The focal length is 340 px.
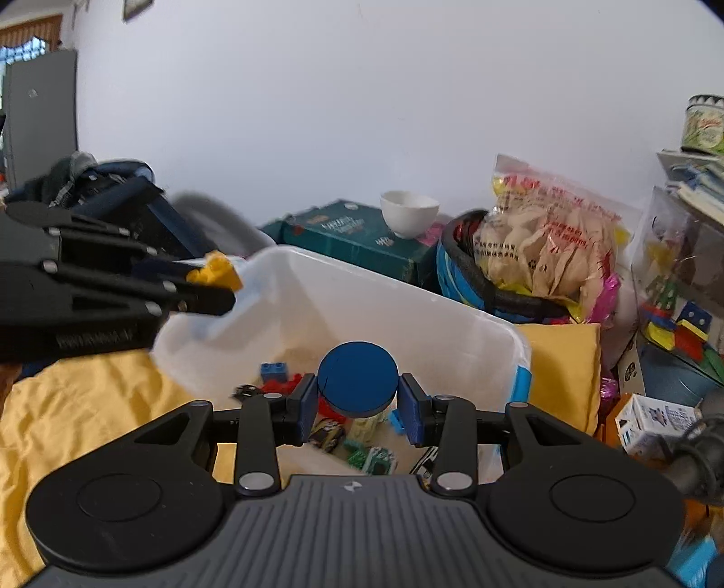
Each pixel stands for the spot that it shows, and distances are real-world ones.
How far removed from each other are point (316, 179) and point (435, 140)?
0.972 ft

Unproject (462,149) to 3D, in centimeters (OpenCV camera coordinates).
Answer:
(18.9, -28.4, 55.1)

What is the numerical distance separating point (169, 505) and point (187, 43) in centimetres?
114.1

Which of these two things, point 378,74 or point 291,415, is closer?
point 291,415

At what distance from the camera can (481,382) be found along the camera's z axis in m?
0.30

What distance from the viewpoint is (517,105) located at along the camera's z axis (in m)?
0.46

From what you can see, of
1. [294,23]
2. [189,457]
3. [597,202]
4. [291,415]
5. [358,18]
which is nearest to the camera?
[189,457]

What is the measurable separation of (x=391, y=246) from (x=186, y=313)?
1.358 feet

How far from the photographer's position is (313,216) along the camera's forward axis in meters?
0.62

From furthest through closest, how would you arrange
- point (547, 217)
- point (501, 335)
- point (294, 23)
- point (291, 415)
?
point (294, 23) → point (547, 217) → point (501, 335) → point (291, 415)

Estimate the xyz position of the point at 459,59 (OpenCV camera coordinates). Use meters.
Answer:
(0.180, -0.437, 0.463)

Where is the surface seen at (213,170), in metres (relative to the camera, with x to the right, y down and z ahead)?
(-0.433, -0.405, 0.889)

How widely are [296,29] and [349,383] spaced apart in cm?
78.5

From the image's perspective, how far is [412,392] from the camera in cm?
11.5

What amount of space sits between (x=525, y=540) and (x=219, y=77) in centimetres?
101.8

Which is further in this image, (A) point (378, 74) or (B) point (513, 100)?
(A) point (378, 74)

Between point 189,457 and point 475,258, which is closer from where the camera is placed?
point 189,457

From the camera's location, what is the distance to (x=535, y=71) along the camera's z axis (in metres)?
0.41

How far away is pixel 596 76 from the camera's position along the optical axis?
0.35m

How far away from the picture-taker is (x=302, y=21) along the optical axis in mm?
542

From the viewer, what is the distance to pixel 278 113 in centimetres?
69.6

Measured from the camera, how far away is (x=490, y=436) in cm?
8.6

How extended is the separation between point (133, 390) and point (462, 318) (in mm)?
362
